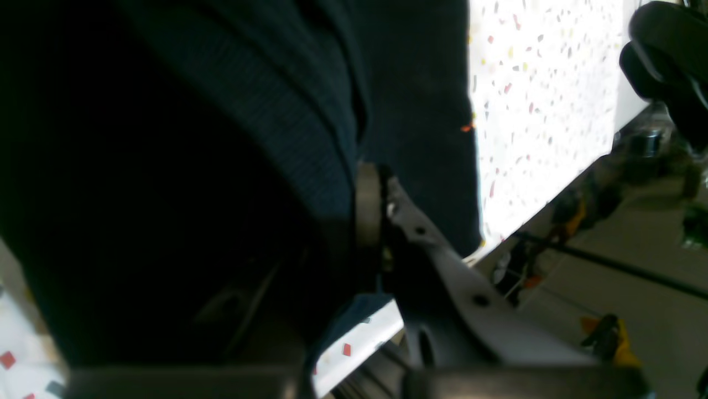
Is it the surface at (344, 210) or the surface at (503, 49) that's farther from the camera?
surface at (503, 49)
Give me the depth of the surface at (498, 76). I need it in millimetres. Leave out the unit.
295
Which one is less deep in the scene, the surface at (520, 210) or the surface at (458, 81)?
surface at (458, 81)
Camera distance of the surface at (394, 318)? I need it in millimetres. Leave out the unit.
248
